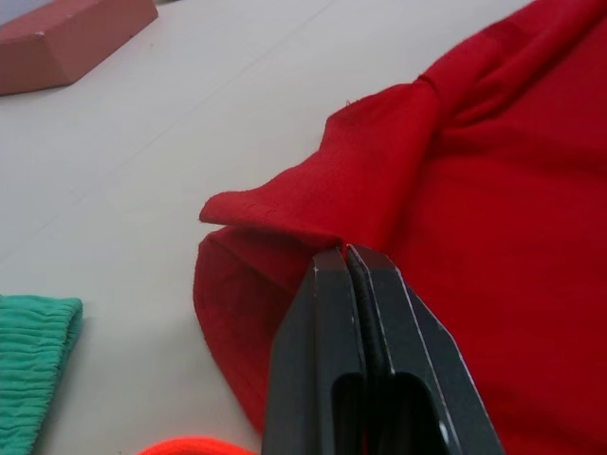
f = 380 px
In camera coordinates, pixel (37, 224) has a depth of 23.9 centimeters.
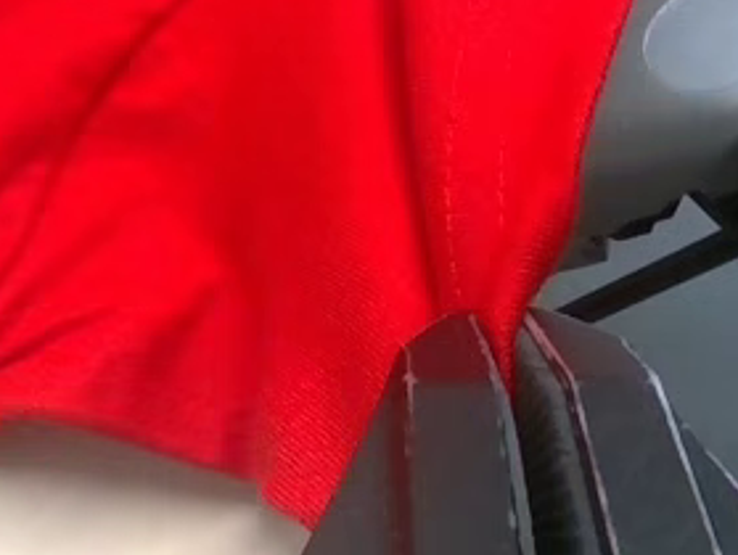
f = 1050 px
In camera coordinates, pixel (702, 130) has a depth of 38.1 centimeters.
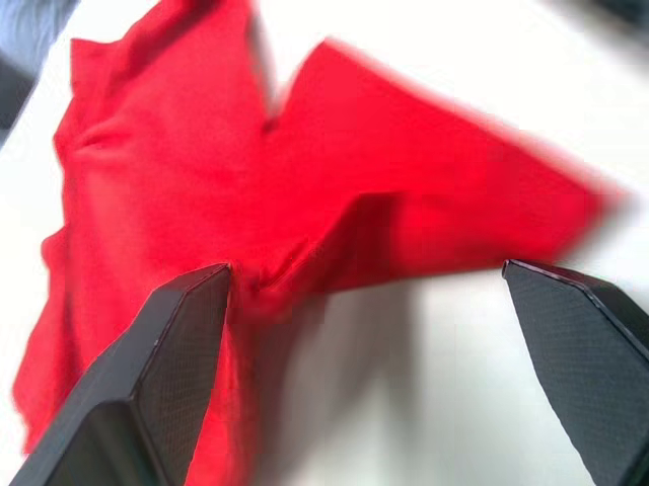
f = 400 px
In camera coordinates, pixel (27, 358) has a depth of 21.3 centimeters.
